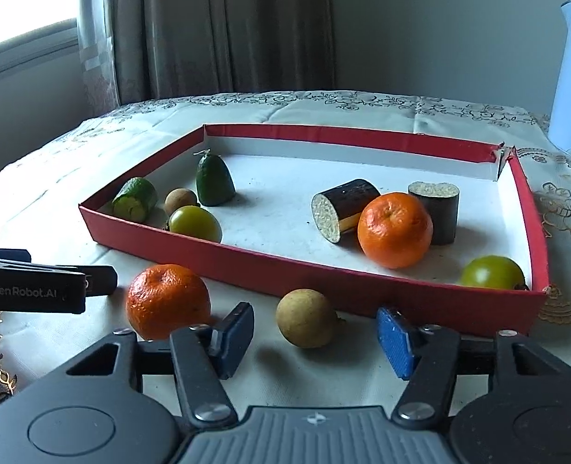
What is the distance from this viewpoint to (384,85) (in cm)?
114.3

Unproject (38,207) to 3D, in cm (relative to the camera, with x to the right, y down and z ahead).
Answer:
(-29.0, -2.6, 33.0)

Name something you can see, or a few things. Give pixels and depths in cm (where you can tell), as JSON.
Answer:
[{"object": "green fruit", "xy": [492, 273], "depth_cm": 14.5}, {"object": "small tan fruit", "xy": [307, 318], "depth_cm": 14.5}, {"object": "red box", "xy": [300, 285]}]

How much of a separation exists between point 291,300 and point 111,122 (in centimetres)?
62.7

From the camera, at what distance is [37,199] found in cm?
35.0

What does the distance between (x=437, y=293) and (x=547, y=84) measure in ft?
3.44

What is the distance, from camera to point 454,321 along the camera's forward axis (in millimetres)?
146

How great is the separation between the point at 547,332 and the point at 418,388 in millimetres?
138

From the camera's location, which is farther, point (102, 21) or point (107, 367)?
point (102, 21)

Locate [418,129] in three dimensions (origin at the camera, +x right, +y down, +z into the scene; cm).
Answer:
(16.6, -13.0, 40.4)

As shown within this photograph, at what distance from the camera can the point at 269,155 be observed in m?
0.35

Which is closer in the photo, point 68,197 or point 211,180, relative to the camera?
point 211,180

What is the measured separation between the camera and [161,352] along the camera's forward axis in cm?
8.9

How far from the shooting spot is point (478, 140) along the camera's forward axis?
14.67 inches

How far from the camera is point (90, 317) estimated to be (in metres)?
0.18

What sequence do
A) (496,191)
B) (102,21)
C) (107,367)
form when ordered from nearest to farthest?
(107,367), (496,191), (102,21)

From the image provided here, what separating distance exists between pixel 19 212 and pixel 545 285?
48.9cm

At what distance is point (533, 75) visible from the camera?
769 millimetres
